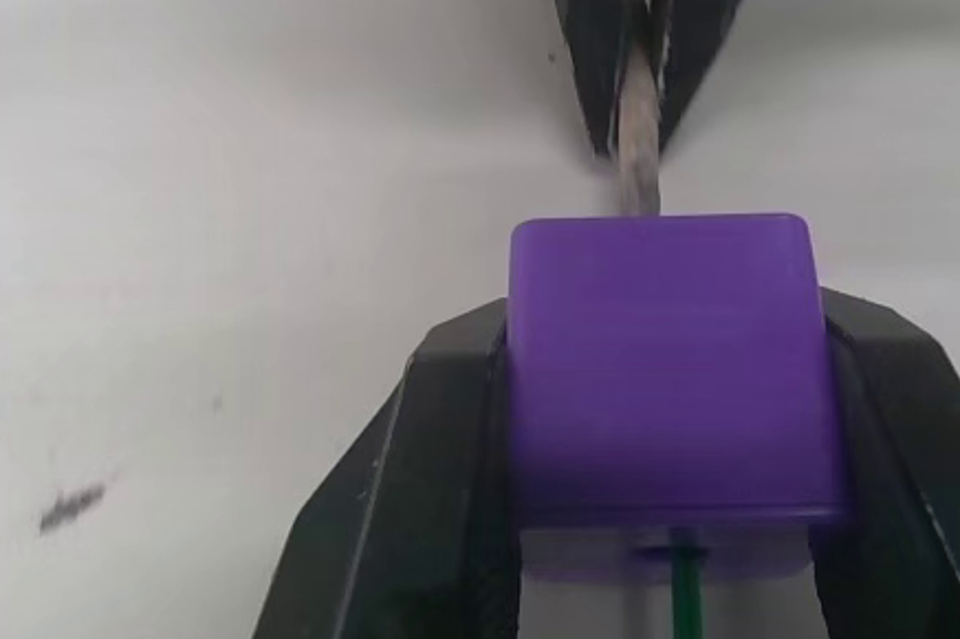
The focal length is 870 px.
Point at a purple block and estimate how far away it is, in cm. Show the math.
Location: (672, 375)
Edge pixels: (512, 377), (829, 368)
Span in the image = sqrt((829 - 512)^2 + (377 - 368)^2) = 317 px
Real span: about 2.8 cm
Distance from the camera = focal length * real span / span in the image = 870 * 2.8 / 317 = 7.7 cm
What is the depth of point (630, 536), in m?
0.07
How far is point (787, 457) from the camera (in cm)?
7.2
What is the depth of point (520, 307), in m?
0.08
